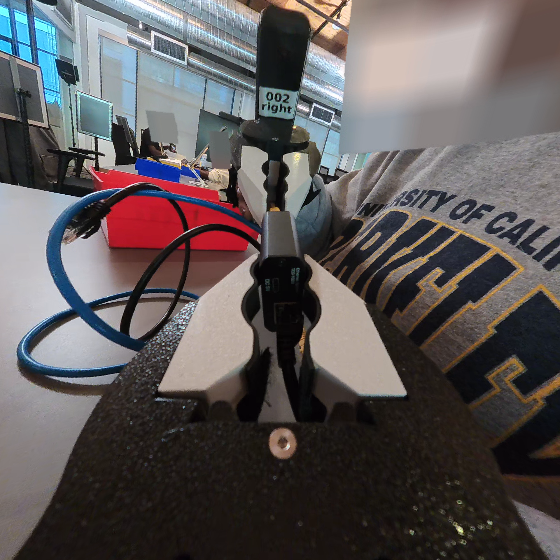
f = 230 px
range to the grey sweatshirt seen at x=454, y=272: 18.4 cm
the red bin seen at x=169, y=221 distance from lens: 41.7 cm
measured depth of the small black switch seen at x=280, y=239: 11.3 cm
